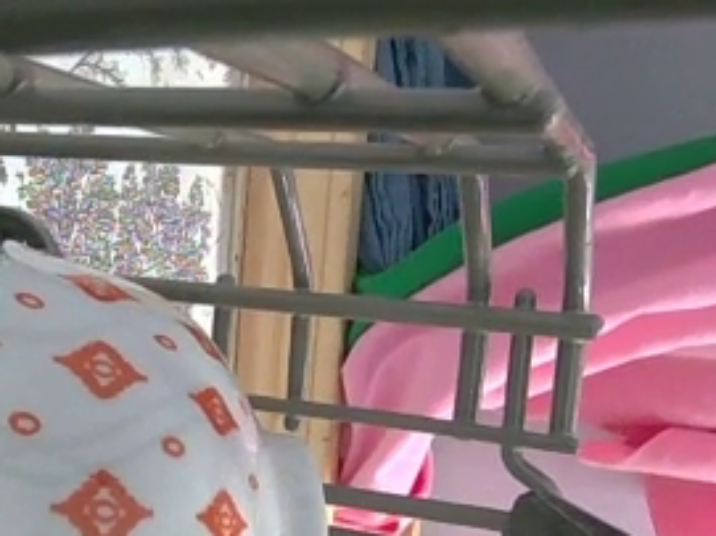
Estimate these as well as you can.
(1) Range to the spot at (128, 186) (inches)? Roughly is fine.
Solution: Maybe 14 in.
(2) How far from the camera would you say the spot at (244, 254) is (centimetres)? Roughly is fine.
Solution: Approximately 45 cm.
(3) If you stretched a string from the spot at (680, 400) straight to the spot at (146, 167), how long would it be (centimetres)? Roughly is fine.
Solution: It comes to 33 cm.
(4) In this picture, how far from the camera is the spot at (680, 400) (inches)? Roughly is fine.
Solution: I'd estimate 22 in.
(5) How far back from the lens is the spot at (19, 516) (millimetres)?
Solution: The depth is 126 mm.
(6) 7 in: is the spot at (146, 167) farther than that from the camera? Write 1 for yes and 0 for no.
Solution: 1
